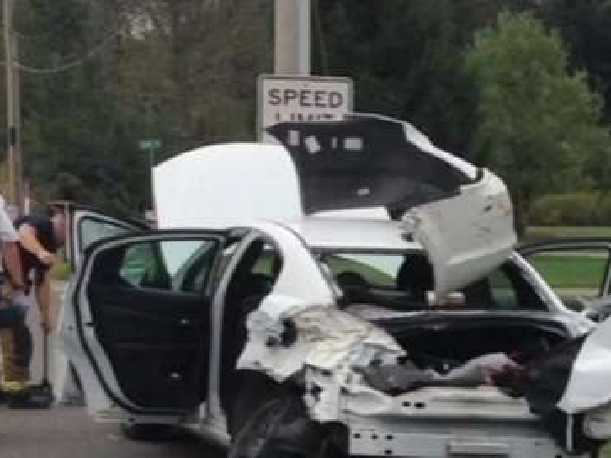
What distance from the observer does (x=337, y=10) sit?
32024 millimetres

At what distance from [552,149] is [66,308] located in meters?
47.7

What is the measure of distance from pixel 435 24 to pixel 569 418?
24.1 meters

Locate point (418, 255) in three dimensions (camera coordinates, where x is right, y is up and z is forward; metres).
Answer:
(0.63, -0.15, 11.02)

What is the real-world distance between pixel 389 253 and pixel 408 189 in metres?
0.55

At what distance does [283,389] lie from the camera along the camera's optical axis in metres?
10.4

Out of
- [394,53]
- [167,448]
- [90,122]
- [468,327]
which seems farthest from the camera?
[90,122]

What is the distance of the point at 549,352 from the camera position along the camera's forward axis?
9855 mm

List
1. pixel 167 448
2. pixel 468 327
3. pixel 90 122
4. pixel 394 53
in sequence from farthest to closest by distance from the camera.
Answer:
pixel 90 122
pixel 394 53
pixel 167 448
pixel 468 327

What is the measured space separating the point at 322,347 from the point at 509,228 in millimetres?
1423

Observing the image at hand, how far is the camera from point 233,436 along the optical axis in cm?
1079

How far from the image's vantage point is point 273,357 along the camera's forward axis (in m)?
10.2

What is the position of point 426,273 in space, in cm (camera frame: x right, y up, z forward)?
(71, -26, 1147)

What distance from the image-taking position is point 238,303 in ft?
36.8

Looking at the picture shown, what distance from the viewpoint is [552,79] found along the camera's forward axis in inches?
2347

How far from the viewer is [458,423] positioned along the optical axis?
971 centimetres

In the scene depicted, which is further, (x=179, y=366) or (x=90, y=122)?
(x=90, y=122)

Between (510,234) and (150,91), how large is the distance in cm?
4224

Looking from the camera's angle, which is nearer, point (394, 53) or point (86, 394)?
point (86, 394)

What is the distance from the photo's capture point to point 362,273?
38.4ft

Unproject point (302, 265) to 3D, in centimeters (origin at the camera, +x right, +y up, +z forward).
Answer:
(-2, -19, 1052)

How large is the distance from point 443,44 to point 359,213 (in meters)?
22.4

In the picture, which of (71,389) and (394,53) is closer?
(71,389)
